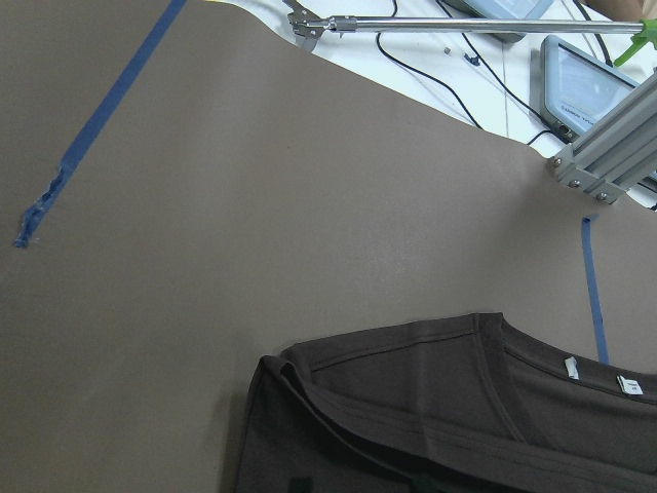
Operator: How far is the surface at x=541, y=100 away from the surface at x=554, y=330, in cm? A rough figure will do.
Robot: 47
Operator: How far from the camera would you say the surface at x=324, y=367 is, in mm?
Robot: 282
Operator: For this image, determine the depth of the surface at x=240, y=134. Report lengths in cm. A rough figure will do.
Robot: 35
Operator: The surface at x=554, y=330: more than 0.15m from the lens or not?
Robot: Yes.
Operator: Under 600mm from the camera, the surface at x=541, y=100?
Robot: No.
